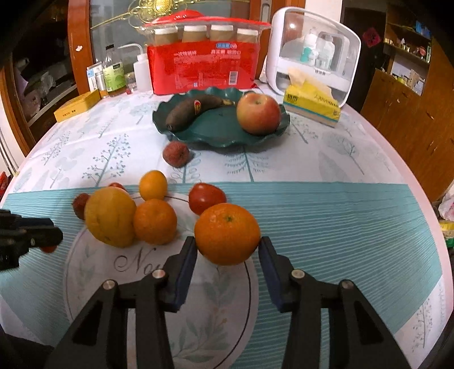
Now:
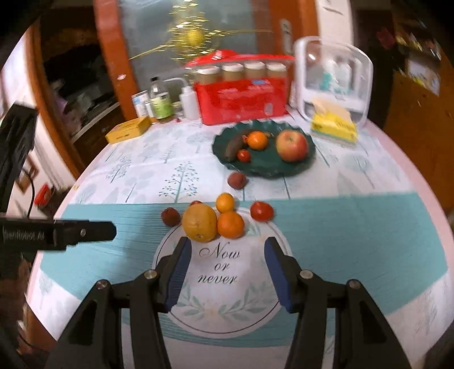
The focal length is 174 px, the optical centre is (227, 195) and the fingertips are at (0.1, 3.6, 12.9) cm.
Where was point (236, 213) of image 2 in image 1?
[165, 203]
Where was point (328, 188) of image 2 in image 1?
[307, 169]
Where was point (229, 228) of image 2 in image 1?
[149, 225]
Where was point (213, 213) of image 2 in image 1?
[128, 201]
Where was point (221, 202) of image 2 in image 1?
[145, 185]
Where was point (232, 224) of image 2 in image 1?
[155, 220]
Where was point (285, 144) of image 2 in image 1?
[249, 108]
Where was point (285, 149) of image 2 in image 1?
[248, 115]
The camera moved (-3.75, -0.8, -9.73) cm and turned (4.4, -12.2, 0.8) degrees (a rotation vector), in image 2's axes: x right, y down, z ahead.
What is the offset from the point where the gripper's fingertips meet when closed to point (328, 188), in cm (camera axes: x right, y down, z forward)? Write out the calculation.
Match in image 1: (307, 169)
Lens distortion: too large to triangulate
Depth ≈ 29.7 cm
Right of the camera ≈ 19.6 cm
Down from the camera ≈ -1.4 cm
From the fingertips = (right, down, depth) - fingertips = (19.6, -1.4, 29.7) - (0.1, 3.6, 12.9) = (19.5, -5.0, 16.8) cm
If I closed now, would that point be between the fingertips? no
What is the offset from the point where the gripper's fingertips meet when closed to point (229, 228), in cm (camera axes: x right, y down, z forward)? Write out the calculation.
Match in image 1: (149, 225)
Lens distortion: too large to triangulate
Depth ≈ 23.4 cm
Right of the camera = (x - centre x) · depth / focal length = (229 - 227) · 23.4 / 174 = 0.3 cm
Down from the camera = (y - centre y) · depth / focal length = (228 - 195) · 23.4 / 174 = 4.4 cm
From the fingertips = (right, down, depth) - fingertips = (0.3, 4.4, 23.4) - (0.1, 3.6, 12.9) = (0.2, 0.8, 10.5) cm
If I closed now, would that point be between the fingertips? no
